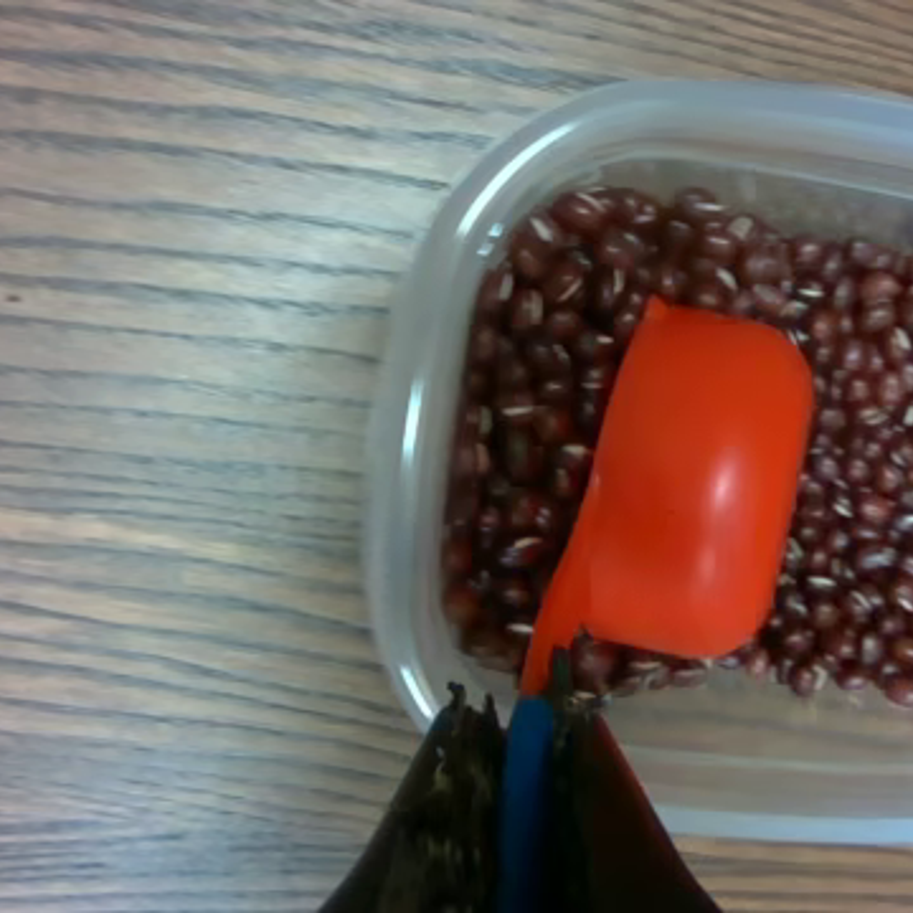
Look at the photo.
Measure longest side of the orange scoop @ (673, 556). Answer in cm. Say it as you would aloud.
Answer:
five centimetres
closer one? the orange scoop @ (673, 556) / the bowl @ (838, 769)
Answer:
the orange scoop
is the orange scoop @ (673, 556) thinner than 7.6 centimetres across
(yes/no)
Answer:
yes
From the bowl @ (838, 769), how far is the orange scoop @ (673, 556), in cm? Say it as you would aloud.
Answer:
fourteen centimetres
